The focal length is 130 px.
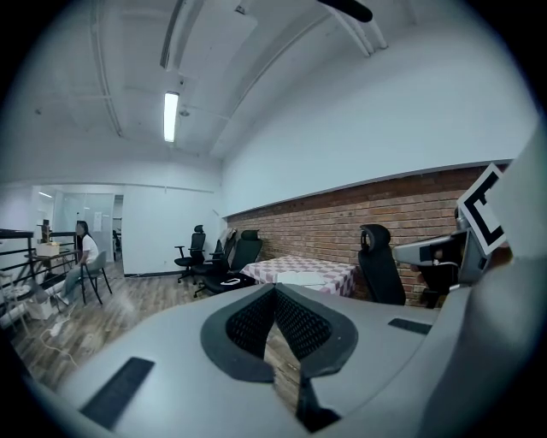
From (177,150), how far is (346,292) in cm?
430.9

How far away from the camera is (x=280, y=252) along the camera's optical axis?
173.2 centimetres

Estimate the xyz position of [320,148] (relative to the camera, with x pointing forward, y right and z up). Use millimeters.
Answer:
(1126, 477, 698)

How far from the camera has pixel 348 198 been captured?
1.060m

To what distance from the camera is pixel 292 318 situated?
82mm

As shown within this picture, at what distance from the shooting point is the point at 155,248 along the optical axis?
2.315m

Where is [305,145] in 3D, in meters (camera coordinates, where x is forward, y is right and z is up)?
(1.268, 0.362, 0.803)

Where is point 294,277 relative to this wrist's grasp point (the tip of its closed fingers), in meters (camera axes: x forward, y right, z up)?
(0.719, 0.144, -0.343)

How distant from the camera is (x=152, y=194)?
7.723ft

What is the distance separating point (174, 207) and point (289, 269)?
307.9cm

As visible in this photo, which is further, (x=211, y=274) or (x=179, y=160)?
(x=179, y=160)

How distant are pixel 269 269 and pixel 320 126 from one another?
1482 mm

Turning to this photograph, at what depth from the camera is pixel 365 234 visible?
74.4 centimetres

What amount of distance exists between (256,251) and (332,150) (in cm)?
146.6

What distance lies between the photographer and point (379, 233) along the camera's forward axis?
622mm

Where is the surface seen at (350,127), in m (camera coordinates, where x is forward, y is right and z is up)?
(0.881, 0.684, 0.800)

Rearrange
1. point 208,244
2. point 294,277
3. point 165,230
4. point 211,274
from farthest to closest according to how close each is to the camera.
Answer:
point 208,244
point 165,230
point 211,274
point 294,277

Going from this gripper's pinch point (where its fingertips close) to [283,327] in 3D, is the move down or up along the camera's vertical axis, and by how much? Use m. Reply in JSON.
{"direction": "down", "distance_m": 0.038}

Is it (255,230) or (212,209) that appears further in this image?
(212,209)

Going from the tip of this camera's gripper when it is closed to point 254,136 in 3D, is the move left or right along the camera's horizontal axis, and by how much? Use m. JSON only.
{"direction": "left", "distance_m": 0.341}

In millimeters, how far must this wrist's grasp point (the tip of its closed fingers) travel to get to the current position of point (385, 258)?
894

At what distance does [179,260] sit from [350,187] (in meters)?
3.157

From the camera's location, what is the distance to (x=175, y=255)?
2.598 m

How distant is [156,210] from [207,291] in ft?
7.140

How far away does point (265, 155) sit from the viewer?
6.074 feet

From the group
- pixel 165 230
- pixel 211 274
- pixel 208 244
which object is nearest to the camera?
pixel 211 274

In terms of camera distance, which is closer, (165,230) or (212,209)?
(165,230)
